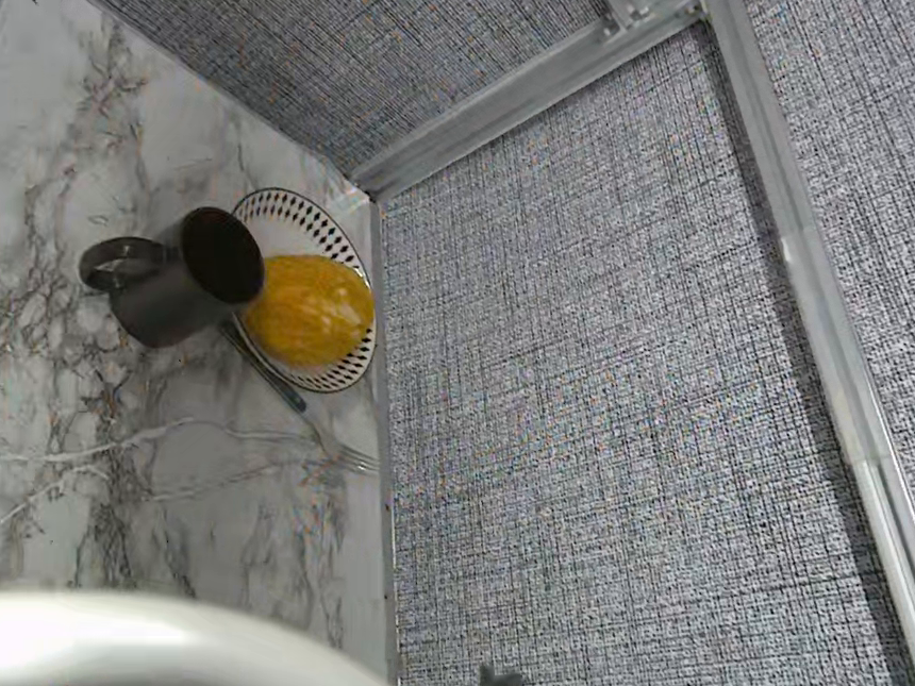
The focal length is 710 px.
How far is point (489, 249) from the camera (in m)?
0.873
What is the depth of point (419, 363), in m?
0.880
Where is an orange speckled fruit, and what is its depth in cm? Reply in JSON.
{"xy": [312, 313], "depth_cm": 67.3}
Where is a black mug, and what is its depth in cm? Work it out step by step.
Location: (178, 282)
Opposite edges: (110, 305), (253, 239)
Size in pixels = √((253 - 110)² + (305 - 239)²) = 157 px
Actual size ≈ 12.2 cm
Depth = focal length · actual size / size in pixels = 710 · 12.2 / 157 = 55.2 cm
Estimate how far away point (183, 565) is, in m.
0.562
